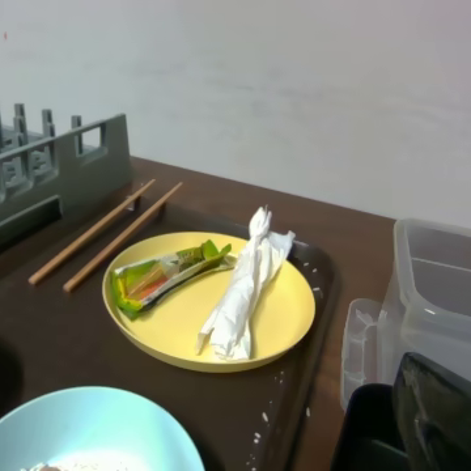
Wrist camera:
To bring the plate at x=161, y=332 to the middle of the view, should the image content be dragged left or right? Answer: right
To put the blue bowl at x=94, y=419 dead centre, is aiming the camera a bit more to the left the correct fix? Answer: yes
